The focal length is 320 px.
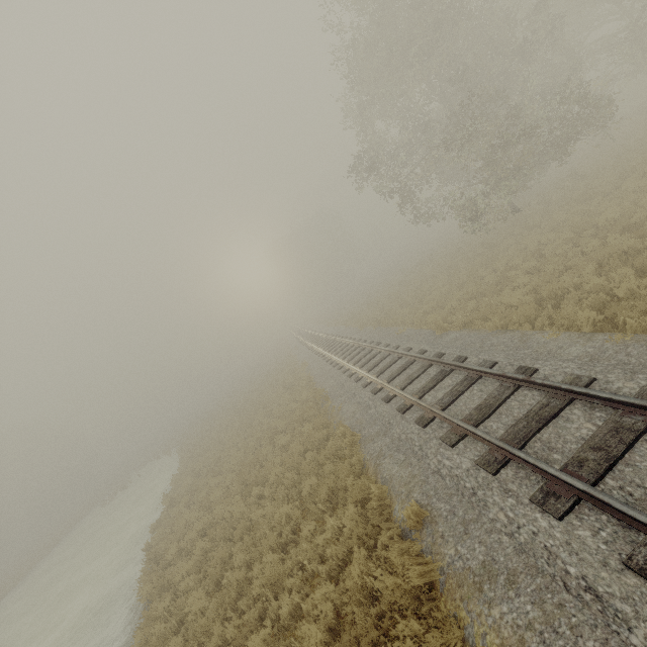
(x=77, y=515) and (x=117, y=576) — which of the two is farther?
(x=77, y=515)

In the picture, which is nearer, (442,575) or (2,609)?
(442,575)

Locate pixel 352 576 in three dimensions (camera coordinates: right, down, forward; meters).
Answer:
(0.53, 4.66, 5.95)

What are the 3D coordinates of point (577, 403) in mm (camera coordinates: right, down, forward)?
(4270, 1350, 5434)

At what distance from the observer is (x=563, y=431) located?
5.17 metres

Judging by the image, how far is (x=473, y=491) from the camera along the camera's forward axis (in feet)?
17.6

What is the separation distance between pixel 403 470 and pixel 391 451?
3.04 feet

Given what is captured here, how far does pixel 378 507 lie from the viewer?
6.87 metres

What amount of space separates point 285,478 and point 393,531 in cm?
541

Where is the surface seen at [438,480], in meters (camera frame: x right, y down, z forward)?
(2.21, 3.02, 6.22)

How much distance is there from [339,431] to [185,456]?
20.3m

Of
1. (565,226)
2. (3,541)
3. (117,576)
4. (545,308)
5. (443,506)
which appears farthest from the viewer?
(3,541)

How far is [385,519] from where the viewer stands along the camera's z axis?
261 inches

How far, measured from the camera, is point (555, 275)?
424 inches

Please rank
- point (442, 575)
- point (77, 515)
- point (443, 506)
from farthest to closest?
point (77, 515), point (443, 506), point (442, 575)

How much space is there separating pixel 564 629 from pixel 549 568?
599 millimetres

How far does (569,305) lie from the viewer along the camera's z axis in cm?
859

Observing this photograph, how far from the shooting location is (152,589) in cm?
1027

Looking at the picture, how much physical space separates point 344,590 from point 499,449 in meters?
3.55

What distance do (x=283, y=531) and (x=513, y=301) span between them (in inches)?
388

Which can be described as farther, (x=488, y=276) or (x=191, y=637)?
(x=488, y=276)
